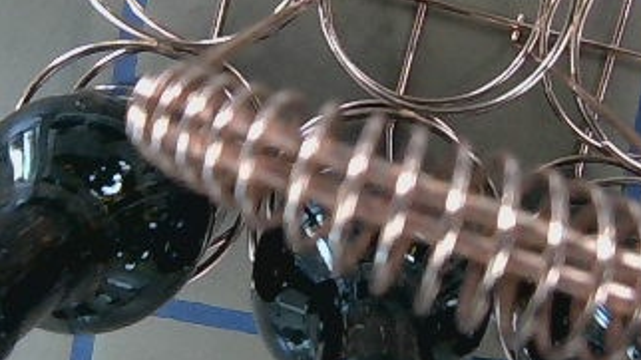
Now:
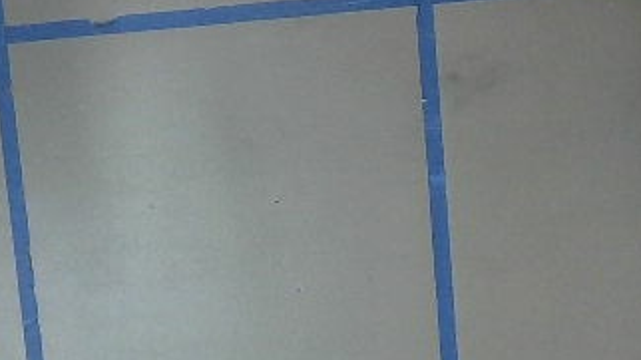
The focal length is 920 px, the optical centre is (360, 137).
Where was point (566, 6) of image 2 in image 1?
[247, 350]
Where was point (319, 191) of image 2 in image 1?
out of view
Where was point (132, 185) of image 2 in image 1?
out of view
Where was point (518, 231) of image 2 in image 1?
out of view
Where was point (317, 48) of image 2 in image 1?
out of view
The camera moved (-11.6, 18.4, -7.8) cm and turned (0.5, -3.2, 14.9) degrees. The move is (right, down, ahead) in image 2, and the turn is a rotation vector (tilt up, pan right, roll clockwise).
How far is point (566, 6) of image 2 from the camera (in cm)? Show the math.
Match in image 1: (247, 350)
Lens distortion: small
With the camera's turn undone = (247, 350) rotated by (-0.5, 3.2, -14.9) degrees = (357, 373)
Parallax in y = 373 − 6 = 367 px
Pixels from centre = 373 − 137 = 236 px
Depth = (focal length × move down − pixels from centre × move ahead) ÷ parallax = (920 × 18.4 − 236 × (-7.8)) ÷ 367 = (16928 − (-1840.8)) ÷ 367 = 18768.8 ÷ 367 = 51.1 cm
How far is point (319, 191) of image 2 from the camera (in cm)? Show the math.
Match in image 1: out of view, so can't triangulate
Depth by eye ≈ 53.0 cm
